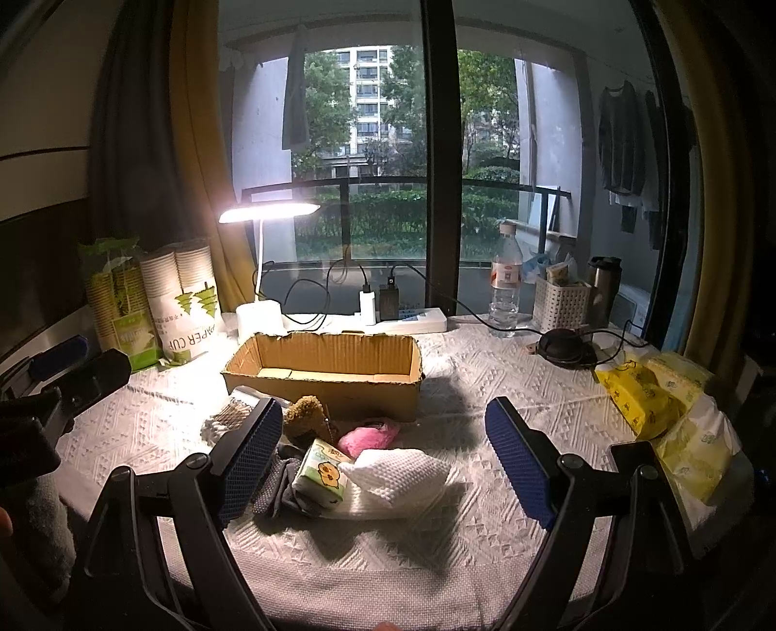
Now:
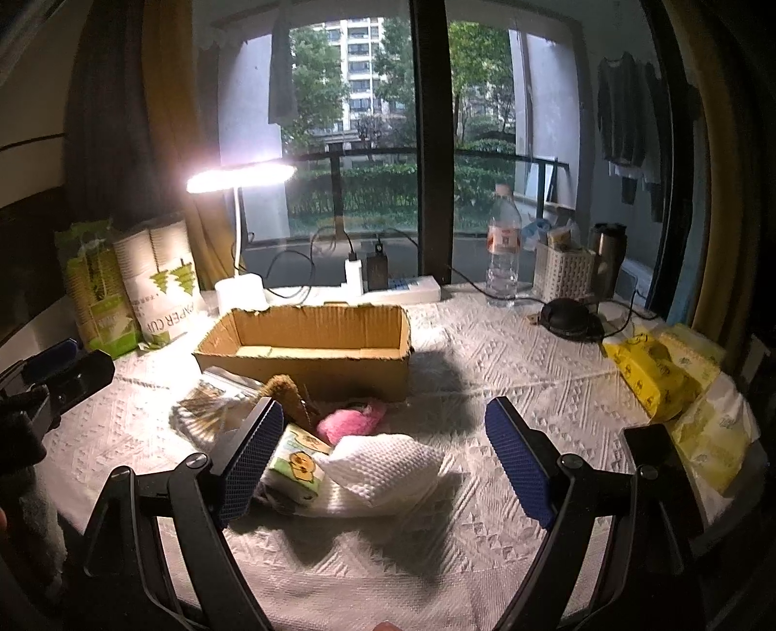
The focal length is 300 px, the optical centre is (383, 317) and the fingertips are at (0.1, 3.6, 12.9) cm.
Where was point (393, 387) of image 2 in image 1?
[404, 409]
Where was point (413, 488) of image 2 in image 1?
[424, 494]
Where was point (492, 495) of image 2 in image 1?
[491, 501]
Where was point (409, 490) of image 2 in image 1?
[420, 495]
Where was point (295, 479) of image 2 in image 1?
[323, 485]
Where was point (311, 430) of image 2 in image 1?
[333, 444]
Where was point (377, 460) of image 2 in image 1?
[395, 468]
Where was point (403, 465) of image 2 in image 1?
[416, 473]
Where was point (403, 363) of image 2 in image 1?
[415, 387]
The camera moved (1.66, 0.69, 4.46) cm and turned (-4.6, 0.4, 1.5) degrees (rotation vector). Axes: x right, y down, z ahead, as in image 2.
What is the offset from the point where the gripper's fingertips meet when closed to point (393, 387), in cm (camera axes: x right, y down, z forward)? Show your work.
In image 1: (404, 409)
Lens distortion: too large to triangulate
Estimated depth ≈ 31.7 cm
Right of the camera = (x - centre x) · depth / focal length = (393 - 383) · 31.7 / 300 = 1.1 cm
Down from the camera = (y - centre y) · depth / focal length = (387 - 317) · 31.7 / 300 = 7.4 cm
Offset = (right, down, depth) - fingertips = (1.1, 7.4, 31.7) - (0.1, 3.6, 12.9) = (1.0, 3.8, 18.8) cm
Between the fingers? no
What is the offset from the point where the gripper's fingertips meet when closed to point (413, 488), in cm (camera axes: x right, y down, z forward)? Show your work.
In image 1: (424, 494)
Lens distortion: too large to triangulate
Estimated depth ≈ 20.9 cm
Right of the camera ≈ 2.4 cm
Down from the camera ≈ 13.6 cm
Offset = (right, down, depth) - fingertips = (2.4, 13.6, 20.9) - (0.1, 3.6, 12.9) = (2.3, 10.0, 8.0) cm
Between the fingers? no
